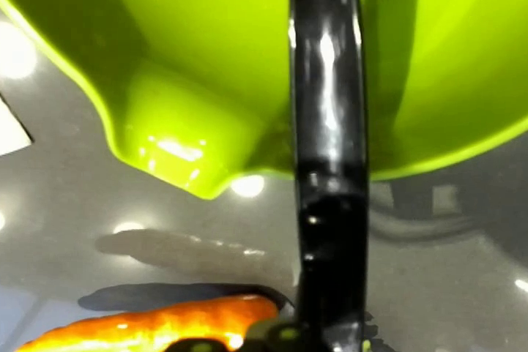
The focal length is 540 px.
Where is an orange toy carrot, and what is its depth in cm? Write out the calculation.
Position in the image: (130, 336)
Endpoints: (16, 351), (271, 317)
Size in the image = sqrt((271 - 16)**2 + (351 - 317)**2) = 257 px
True size ~ 13.5 cm
Depth = focal length * true size / size in the image = 540 * 13.5 / 257 = 28.4 cm
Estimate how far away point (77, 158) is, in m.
0.271
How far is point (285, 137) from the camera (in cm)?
17.6
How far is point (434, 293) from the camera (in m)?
0.305
